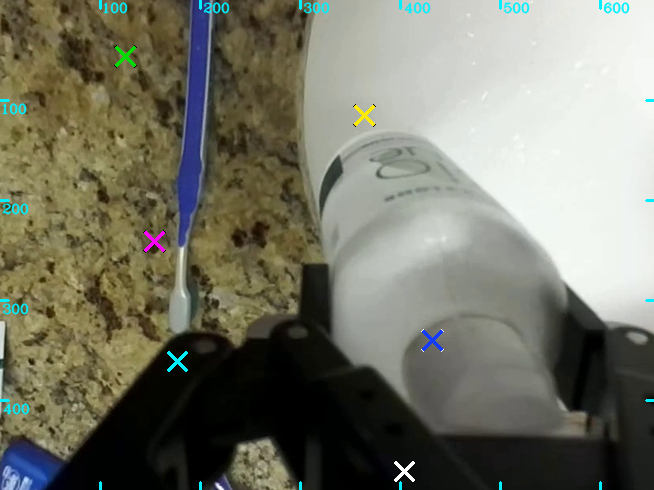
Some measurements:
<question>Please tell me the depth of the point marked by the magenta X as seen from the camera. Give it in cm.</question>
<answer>30.4 cm</answer>
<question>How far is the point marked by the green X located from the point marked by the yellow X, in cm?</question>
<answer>11.6 cm</answer>
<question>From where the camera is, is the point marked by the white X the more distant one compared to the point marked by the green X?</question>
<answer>nope</answer>
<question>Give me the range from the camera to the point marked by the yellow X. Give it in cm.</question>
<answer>27.2 cm</answer>
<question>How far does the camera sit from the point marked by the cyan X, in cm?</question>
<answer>10.9 cm</answer>
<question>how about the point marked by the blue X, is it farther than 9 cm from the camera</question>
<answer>yep</answer>
